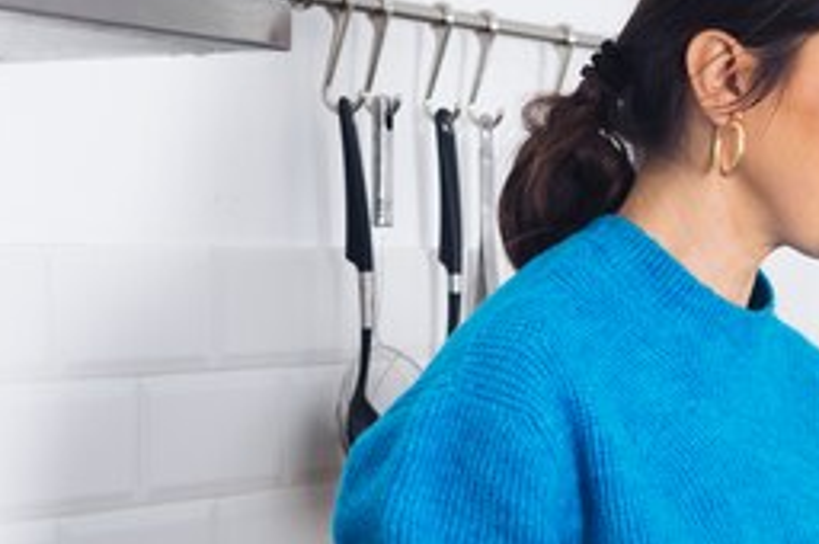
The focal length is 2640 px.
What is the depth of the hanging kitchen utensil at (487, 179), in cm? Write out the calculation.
Edges: (483, 16), (487, 297)
Real span ≈ 26.2 cm
Apparent span = sqrt((487 - 483)^2 + (297 - 16)^2) = 281 px
Distance from the camera = focal length * real span / apparent span = 2640 * 26.2 / 281 = 246.1 cm
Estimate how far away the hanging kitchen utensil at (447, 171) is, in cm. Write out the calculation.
Edges: (438, 8), (449, 335)
Real span ≈ 29.6 cm
Apparent span = sqrt((449 - 438)^2 + (335 - 8)^2) = 327 px
Distance from the camera = focal length * real span / apparent span = 2640 * 29.6 / 327 = 239.0 cm
